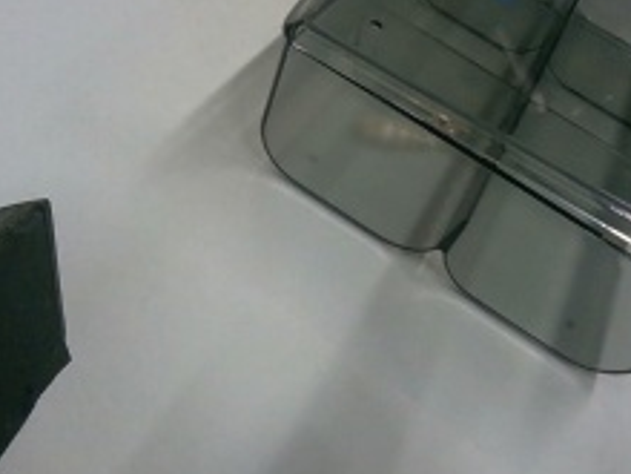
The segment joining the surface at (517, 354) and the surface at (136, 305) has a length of 10.2 centimetres.
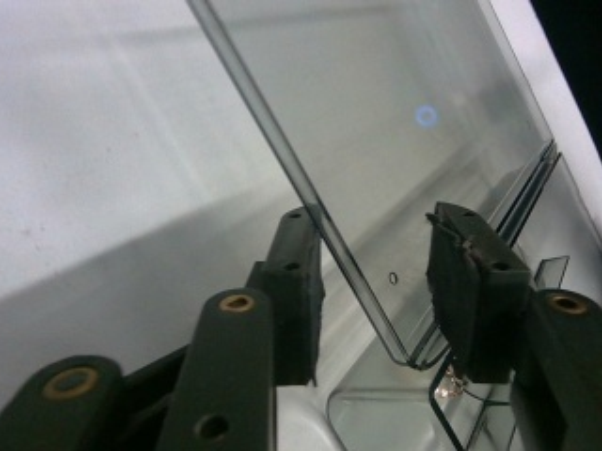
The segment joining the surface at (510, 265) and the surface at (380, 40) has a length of 16.7 centimetres.
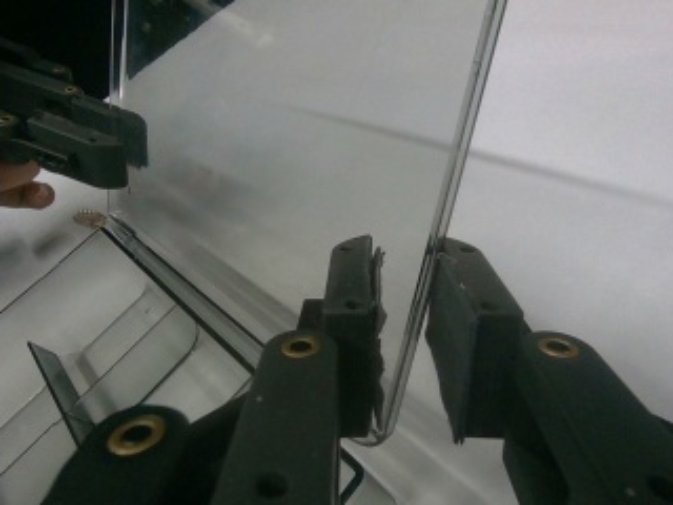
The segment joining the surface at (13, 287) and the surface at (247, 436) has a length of 33.0 centimetres.
